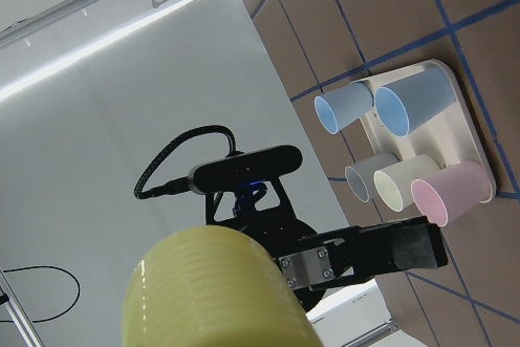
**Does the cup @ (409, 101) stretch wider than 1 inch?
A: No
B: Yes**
B: Yes

